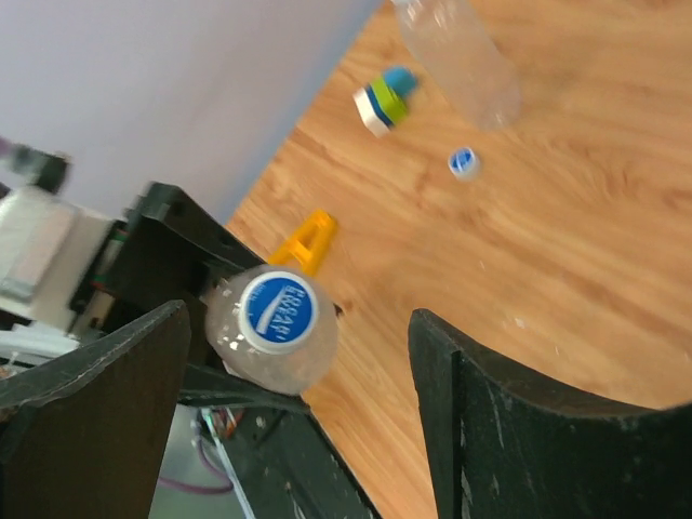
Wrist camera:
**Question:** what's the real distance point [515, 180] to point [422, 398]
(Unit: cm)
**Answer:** 38.9 cm

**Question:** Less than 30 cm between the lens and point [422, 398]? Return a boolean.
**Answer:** true

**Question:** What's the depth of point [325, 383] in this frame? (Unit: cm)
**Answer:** 51.8 cm

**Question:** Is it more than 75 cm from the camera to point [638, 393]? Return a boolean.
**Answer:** false

